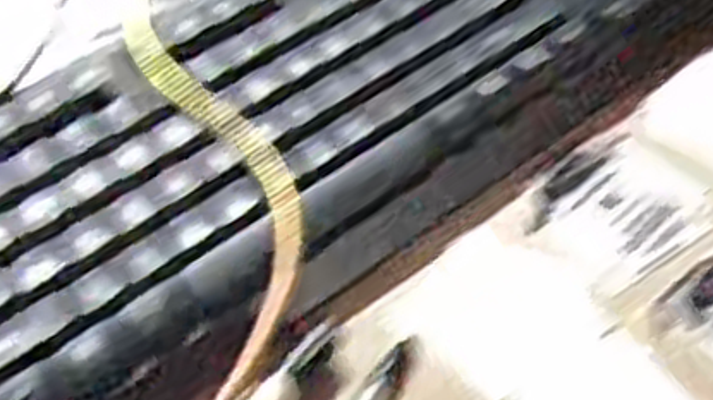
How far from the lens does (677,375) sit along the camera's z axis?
39.0cm

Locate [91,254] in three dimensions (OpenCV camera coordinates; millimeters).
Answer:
(-87, 18, 375)

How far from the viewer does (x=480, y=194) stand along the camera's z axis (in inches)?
16.84

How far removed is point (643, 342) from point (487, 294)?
2.18 inches

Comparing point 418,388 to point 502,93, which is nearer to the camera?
point 418,388

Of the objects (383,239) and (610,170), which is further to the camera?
(610,170)

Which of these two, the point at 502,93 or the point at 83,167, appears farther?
the point at 502,93

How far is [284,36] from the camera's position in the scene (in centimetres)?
45.3

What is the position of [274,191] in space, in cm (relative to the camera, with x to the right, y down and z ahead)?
(-2.8, -0.3, 39.6)

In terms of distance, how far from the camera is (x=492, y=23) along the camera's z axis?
47.0 centimetres

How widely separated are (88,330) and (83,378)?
0.62 inches

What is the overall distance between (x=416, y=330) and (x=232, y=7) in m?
0.154

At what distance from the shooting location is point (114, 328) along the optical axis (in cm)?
36.0

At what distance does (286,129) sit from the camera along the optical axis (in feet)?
1.367

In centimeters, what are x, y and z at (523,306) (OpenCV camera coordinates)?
(5.8, 3.7, 40.5)

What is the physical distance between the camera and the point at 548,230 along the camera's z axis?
0.432 metres

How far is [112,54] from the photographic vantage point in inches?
17.07

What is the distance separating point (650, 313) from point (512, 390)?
0.062 m

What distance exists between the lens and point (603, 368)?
389mm

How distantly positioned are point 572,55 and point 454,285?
121 mm

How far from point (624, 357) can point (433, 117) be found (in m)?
0.113
